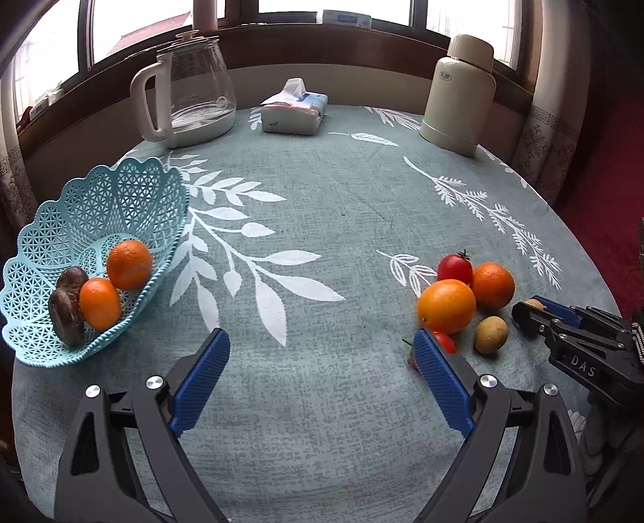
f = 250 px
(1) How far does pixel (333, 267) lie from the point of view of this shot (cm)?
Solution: roughly 18.8 centimetres
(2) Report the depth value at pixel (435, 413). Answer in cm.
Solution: roughly 11.5 centimetres
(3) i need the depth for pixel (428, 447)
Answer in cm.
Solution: roughly 10.1 centimetres
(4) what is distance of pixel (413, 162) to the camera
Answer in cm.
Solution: roughly 31.2 centimetres
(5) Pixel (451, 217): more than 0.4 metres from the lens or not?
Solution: no
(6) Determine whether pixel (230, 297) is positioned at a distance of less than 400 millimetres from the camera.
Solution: yes
